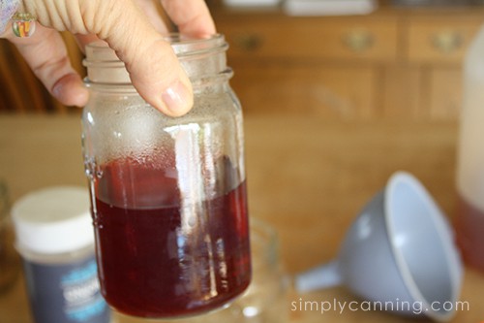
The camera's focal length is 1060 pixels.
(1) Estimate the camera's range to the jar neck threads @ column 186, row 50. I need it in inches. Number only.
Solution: 20.6
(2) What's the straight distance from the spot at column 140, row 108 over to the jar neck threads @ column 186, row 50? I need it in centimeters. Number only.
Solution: 3.7
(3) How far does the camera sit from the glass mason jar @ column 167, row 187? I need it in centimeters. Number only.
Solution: 52.7
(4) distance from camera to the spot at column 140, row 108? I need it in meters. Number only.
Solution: 0.528
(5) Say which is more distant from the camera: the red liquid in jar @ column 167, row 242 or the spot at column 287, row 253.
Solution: spot at column 287, row 253
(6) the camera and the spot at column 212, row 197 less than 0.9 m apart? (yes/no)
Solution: yes
